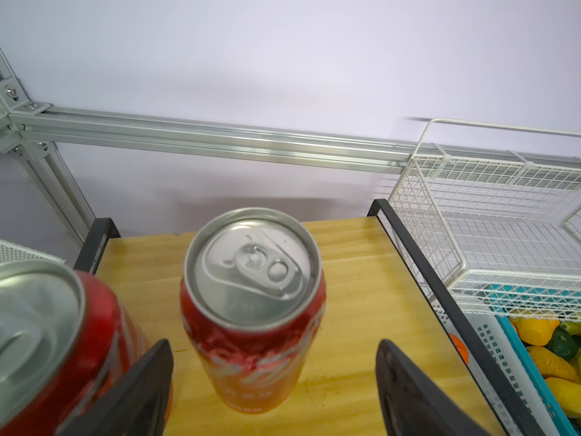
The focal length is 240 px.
Less than 1.7 in from the camera: is that where point <212, 281> is? (Y/N)
Answer: N.
Please determine how far apart point <136, 407> and point <182, 419> are.
Answer: Around 4.3 in.
I need the actual distance from point <359, 243> to point <212, 281>, not the on-screen one.
Answer: Around 7.8 in.
